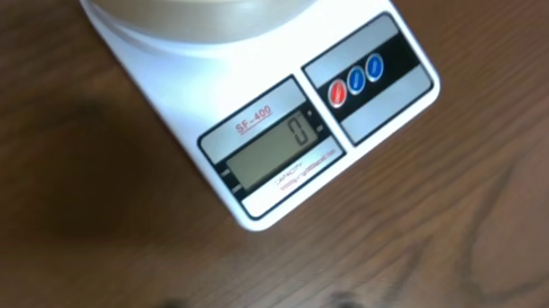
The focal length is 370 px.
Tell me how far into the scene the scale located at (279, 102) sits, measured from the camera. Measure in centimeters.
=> 20.4 centimeters
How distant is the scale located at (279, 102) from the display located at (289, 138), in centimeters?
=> 2.1 centimeters
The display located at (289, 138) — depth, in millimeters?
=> 205 millimeters
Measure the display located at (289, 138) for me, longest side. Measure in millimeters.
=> 51 millimeters
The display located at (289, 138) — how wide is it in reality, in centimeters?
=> 1.9 centimeters
